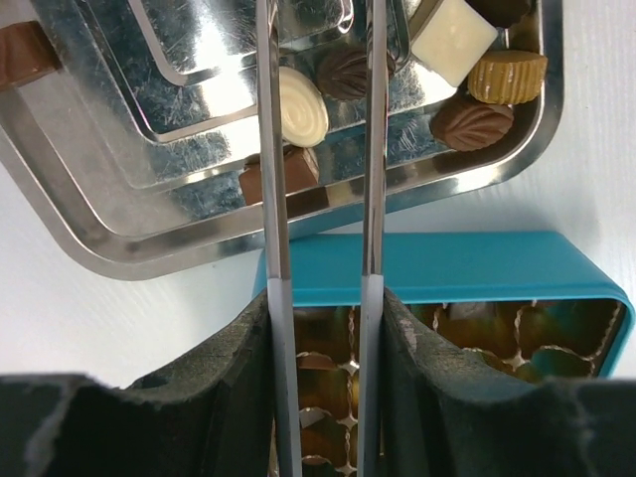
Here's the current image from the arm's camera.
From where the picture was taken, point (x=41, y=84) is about 20 cm away.
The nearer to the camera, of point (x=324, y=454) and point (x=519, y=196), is point (x=519, y=196).
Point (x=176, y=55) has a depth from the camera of 19 cm.
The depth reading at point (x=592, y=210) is 23 cm.
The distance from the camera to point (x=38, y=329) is 27 cm.
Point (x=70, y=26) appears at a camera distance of 19 cm.
